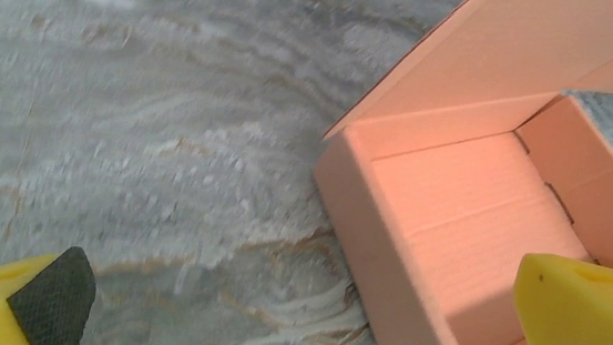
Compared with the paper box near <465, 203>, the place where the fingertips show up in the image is lower.
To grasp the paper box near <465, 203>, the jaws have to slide right.
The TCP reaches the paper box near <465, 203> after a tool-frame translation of 8.8 cm to the right, 6.9 cm down and 11.8 cm forward.
